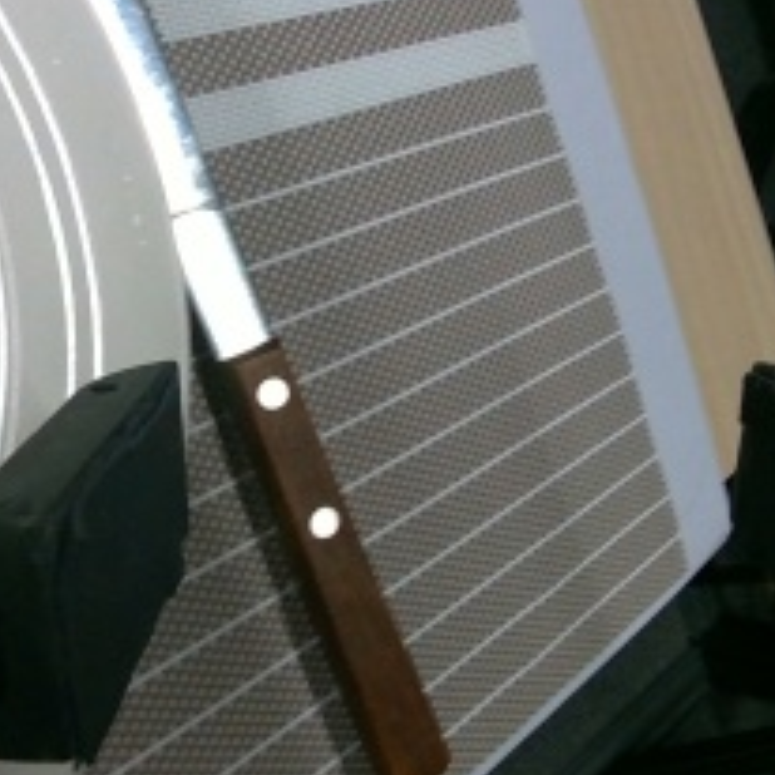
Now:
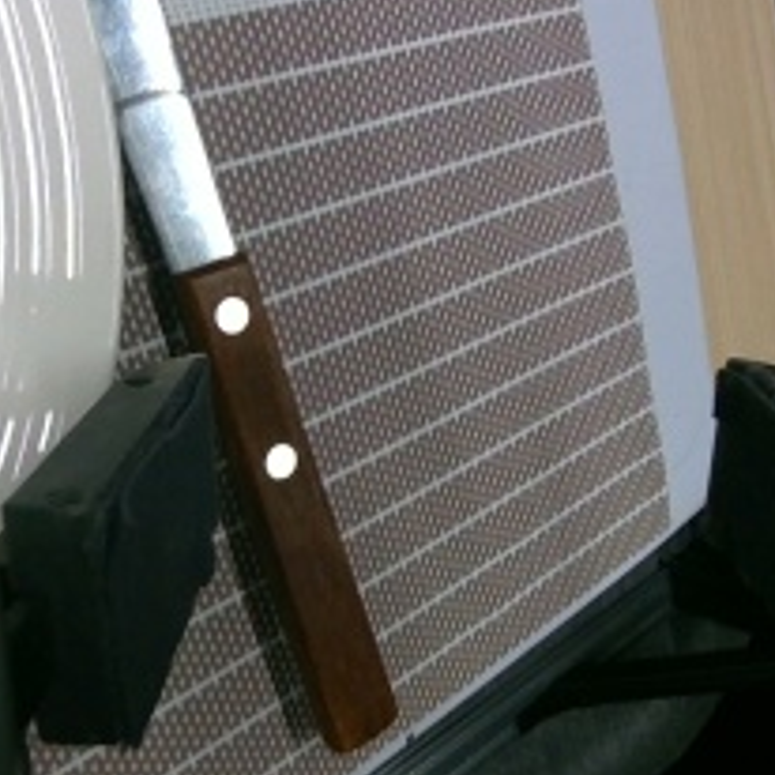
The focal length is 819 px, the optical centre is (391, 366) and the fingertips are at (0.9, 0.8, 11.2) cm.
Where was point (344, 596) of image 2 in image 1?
[391, 646]
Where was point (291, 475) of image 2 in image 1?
[333, 536]
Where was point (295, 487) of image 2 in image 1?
[338, 546]
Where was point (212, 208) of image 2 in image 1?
[247, 303]
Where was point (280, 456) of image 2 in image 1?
[322, 519]
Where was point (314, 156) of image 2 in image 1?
[330, 252]
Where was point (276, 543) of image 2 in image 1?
[325, 600]
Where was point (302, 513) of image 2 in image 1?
[346, 570]
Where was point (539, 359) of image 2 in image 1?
[546, 419]
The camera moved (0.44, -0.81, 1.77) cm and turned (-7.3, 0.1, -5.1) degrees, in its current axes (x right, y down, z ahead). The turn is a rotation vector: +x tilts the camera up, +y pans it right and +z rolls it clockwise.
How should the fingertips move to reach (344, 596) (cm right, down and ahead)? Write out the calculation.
Same point in image 1: (391, 646)
Lens distortion: small
Without the rotation = (391, 646) rotated by (7.3, -0.1, 5.1) degrees = (370, 533)
Parallax in y = 533 - 596 = -63 px
Pixels from centre = 533 - 366 = 167 px
Depth = (focal length * move down - pixels from centre * move ahead) / parallax = (819 * (-0.81) - 167 * 1.77) / (-63) = (-663.39 - 295.59) / (-63) = -958.98 / (-63) = 15.2 cm
Right of the camera = (x - centre x) * depth / focal length = (344 - 391) * 15.2 / 819 = -0.9 cm
Down from the camera = (y - centre y) * depth / focal length = (596 - 366) * 15.2 / 819 = 4.3 cm
From the fingertips = (right, down, depth) - fingertips = (-0.9, 4.3, 15.2) - (0.9, 0.8, 11.2) = (-1.8, 3.5, 4.0) cm
Would closing now pinch that exact spot? no
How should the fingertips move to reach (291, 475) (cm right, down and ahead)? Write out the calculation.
Same point in image 1: (333, 536)
Lens distortion: small
Without the rotation = (333, 536) rotated by (7.3, -0.1, 5.1) degrees = (323, 424)
Parallax in y = 424 - 475 = -51 px
Pixels from centre = 424 - 366 = 58 px
Depth = (focal length * move down - pixels from centre * move ahead) / parallax = (819 * (-0.81) - 58 * 1.77) / (-51) = (-663.39 - 102.66) / (-51) = -766.05 / (-51) = 15.0 cm
Right of the camera = (x - centre x) * depth / focal length = (291 - 391) * 15.0 / 819 = -1.8 cm
Down from the camera = (y - centre y) * depth / focal length = (475 - 366) * 15.0 / 819 = 2.0 cm
From the fingertips = (right, down, depth) - fingertips = (-1.8, 2.0, 15.0) - (0.9, 0.8, 11.2) = (-2.7, 1.2, 3.8) cm
Would closing now pinch that exact spot? no
